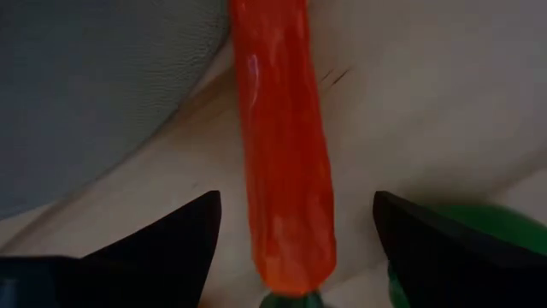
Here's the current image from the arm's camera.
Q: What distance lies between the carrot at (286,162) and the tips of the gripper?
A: approximately 0.022m
